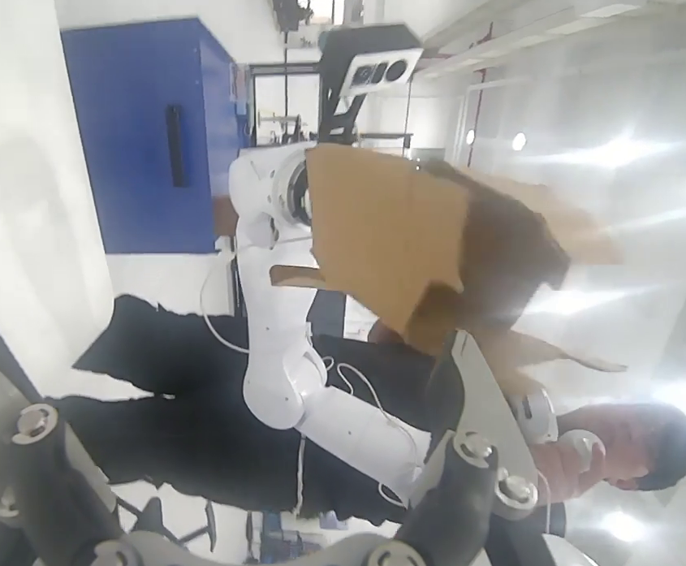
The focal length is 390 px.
Quick one: depth of the spot at pixel [628, 36]? Answer: about 469.3 cm
From the camera, how far is the spot at pixel [217, 486]? Answer: about 76.5 cm
The spot at pixel [271, 39] or the spot at pixel [32, 70]: which one is nearer the camera? Answer: the spot at pixel [32, 70]
Is the spot at pixel [70, 334] more remote from the camera than the spot at pixel [5, 541]? Answer: yes
If I'm looking through this camera, how far away is the spot at pixel [504, 82]? Answer: about 622.3 cm
